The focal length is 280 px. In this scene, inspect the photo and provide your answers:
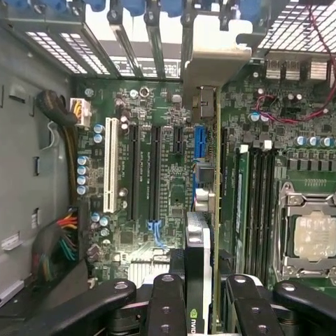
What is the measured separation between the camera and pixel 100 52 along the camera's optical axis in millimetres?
200

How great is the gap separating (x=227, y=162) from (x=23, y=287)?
0.626 feet

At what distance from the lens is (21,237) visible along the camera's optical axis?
7.59 inches

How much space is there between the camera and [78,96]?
0.264 meters

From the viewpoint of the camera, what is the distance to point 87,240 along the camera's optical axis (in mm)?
262

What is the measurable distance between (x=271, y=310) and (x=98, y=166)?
0.213 m

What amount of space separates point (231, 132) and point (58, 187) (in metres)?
0.165

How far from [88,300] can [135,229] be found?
17.8 centimetres

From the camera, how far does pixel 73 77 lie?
26.1 cm

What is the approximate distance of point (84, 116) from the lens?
24.5cm

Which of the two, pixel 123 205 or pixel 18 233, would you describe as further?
pixel 123 205

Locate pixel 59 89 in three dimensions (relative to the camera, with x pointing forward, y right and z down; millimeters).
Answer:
(242, -92, -67)

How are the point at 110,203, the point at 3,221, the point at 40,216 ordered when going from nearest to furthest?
the point at 3,221 < the point at 40,216 < the point at 110,203

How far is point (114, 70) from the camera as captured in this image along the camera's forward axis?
23.9 centimetres

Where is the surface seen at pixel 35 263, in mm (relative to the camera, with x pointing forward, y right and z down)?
(201, -94, 68)

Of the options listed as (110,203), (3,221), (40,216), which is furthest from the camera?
(110,203)

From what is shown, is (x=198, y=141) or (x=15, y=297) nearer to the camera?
(x=15, y=297)

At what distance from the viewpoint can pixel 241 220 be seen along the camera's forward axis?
25.6 centimetres

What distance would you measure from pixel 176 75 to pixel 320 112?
14.3cm

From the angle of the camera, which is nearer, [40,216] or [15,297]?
[15,297]

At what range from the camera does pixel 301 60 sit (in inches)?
9.30

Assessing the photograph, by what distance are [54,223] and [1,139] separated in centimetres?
8.0

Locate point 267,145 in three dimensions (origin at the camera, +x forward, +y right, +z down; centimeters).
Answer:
(24.2, 8.9, -2.0)
